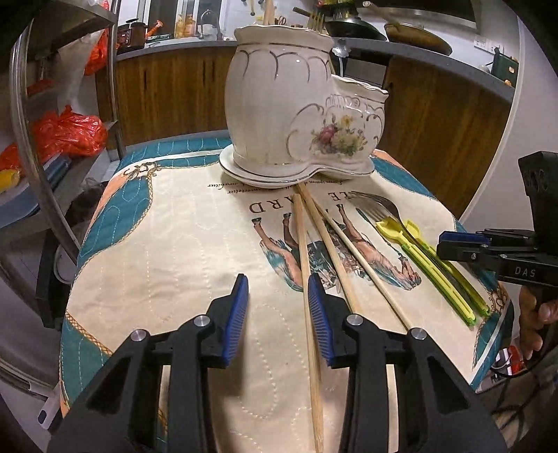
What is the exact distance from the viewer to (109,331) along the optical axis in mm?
88

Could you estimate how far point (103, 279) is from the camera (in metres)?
0.11

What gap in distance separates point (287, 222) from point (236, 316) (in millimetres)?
104

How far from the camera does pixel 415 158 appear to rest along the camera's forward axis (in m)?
0.50

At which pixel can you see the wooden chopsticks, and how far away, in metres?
[330,245], 0.157 metres

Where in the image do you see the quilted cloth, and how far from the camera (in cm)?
(174, 244), 14.4 cm

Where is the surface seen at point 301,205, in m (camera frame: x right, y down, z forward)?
(0.023, -0.020, 0.193)

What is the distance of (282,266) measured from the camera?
145 millimetres

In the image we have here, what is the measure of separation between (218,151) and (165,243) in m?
0.14

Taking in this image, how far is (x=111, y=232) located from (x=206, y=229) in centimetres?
8.7

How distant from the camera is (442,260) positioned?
0.515 feet

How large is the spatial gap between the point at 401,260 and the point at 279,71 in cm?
17.8

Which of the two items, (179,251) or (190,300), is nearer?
(190,300)

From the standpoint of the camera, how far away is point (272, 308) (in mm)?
121

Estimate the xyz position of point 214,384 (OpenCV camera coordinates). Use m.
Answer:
(-0.031, 0.078, 0.083)

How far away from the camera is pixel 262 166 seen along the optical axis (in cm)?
18.5

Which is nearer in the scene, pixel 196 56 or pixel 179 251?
pixel 179 251

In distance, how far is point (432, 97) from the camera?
14.77 inches

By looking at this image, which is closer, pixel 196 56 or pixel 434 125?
pixel 434 125
